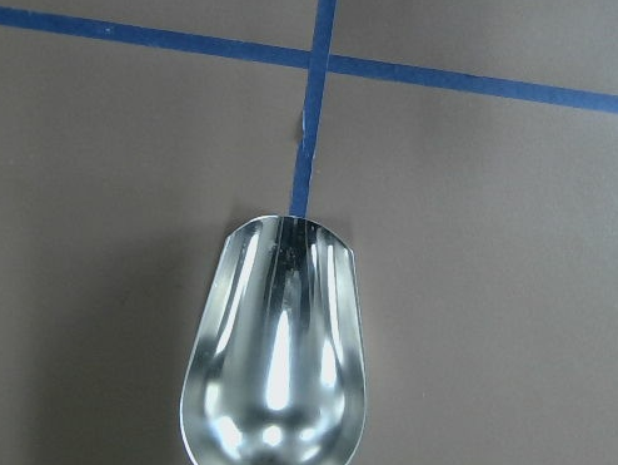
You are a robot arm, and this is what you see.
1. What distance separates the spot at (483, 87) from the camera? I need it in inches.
13.1 inches
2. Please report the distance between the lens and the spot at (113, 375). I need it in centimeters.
34.1 centimeters
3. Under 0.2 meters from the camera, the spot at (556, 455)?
no
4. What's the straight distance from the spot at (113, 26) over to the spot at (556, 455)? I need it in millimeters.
365 millimeters
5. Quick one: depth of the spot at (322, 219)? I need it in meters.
0.338 meters
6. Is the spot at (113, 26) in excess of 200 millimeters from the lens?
yes
